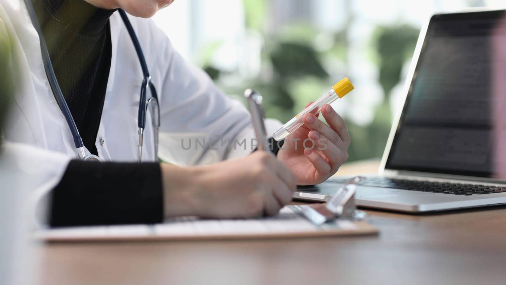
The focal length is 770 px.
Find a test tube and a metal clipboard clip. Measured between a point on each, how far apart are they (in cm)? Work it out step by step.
Test tube: pixel (315, 107), depth ≈ 85.2 cm
Metal clipboard clip: pixel (334, 205), depth ≈ 65.3 cm
Difference in the image plane ≈ 9.2 cm
Depth difference = 85.2 − 65.3 = 19.9 cm
Total distance = √(difference in the image plane² + depth difference²) = √(9.2² + 19.9²) = 21.9 cm
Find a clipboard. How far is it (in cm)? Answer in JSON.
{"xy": [211, 229], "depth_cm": 60.7}
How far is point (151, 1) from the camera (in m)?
0.949
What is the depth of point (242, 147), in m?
1.169
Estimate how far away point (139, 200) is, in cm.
62.3
